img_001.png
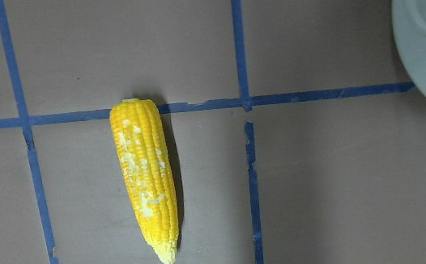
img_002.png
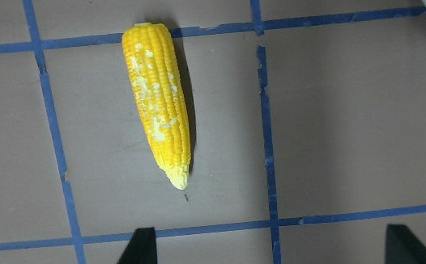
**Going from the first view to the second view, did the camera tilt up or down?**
Down

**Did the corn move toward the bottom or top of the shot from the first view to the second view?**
Top

